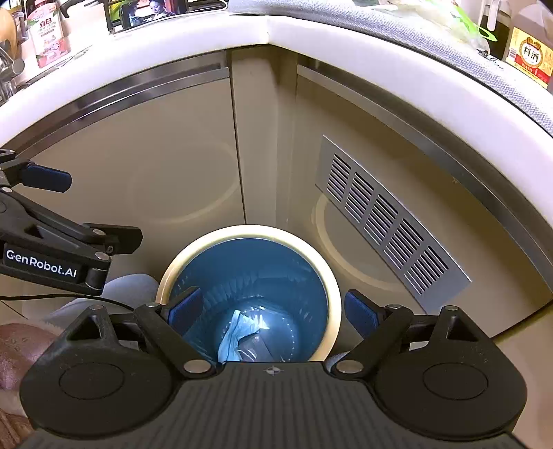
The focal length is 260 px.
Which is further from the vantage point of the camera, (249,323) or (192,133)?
(249,323)

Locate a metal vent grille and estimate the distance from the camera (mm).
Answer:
(386,221), 258 mm

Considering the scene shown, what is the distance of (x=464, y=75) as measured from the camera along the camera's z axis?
0.380ft

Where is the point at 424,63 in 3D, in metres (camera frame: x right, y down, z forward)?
(0.099, -0.112, 0.123)

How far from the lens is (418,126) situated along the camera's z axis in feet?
0.55

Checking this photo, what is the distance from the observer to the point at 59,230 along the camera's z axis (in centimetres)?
9.1

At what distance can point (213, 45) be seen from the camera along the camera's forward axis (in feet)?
0.77

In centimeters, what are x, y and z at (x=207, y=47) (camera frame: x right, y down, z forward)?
(-7.6, -20.9, 23.2)

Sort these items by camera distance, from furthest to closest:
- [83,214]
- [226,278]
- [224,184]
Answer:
[226,278] > [224,184] > [83,214]

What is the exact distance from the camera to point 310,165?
350 mm

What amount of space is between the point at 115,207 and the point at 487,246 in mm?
438

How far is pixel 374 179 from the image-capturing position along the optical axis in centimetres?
24.9

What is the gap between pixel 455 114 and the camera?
0.12 metres

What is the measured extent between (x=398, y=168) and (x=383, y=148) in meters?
0.02

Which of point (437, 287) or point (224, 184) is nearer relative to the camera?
point (437, 287)

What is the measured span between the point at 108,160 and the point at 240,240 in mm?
263

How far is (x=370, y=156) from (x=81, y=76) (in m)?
0.31

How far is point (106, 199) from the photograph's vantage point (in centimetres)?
30.9
